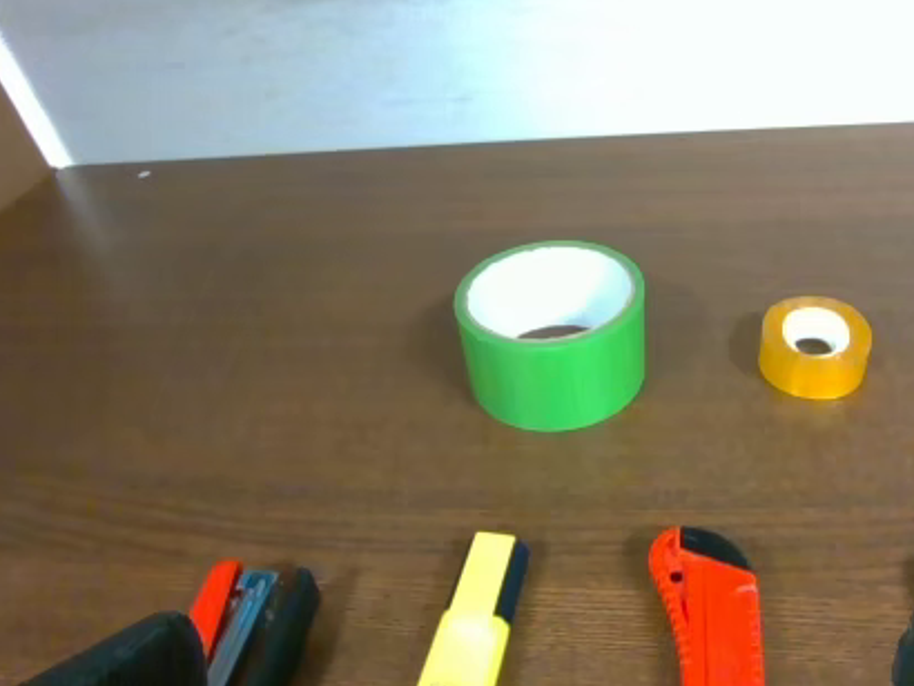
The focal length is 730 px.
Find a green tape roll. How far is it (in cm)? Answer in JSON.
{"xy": [553, 297], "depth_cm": 38.5}
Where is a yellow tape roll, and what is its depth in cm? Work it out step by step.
Location: (814, 344)
Edges: (761, 347), (870, 347)
Span in the image = 870 - 761 = 109 px
Real span ~ 4.9 cm
Distance = focal length * real span / span in the image = 730 * 4.9 / 109 = 32.8 cm
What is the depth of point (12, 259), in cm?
53.3
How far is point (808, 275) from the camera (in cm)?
41.4
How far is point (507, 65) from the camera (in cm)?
56.9
